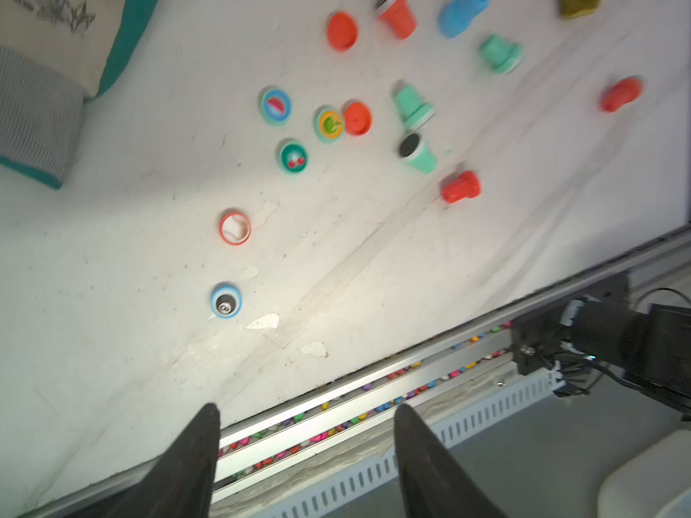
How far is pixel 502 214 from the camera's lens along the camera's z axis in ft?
1.180

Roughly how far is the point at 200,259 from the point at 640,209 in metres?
0.570

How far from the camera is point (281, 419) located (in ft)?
0.951

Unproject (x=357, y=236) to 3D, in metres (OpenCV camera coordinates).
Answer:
(0.010, -0.020, 0.290)

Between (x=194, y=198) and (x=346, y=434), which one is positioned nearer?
(x=194, y=198)

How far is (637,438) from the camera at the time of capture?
1.751 ft

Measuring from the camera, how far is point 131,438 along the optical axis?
23.4cm

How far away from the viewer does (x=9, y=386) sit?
19.4 centimetres

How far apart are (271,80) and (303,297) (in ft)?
0.582

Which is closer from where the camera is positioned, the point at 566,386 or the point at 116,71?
the point at 116,71

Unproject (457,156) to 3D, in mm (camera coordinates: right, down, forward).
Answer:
(114, -100, 324)

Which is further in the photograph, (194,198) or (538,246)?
(538,246)

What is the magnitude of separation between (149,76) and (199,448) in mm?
242

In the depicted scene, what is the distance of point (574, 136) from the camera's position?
38.6 centimetres

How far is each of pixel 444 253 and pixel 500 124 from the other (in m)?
0.143

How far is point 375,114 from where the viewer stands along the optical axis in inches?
11.01

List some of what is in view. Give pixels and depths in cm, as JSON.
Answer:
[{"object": "blue cap", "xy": [225, 300], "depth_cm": 24.3}]

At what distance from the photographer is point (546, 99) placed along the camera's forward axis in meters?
0.361
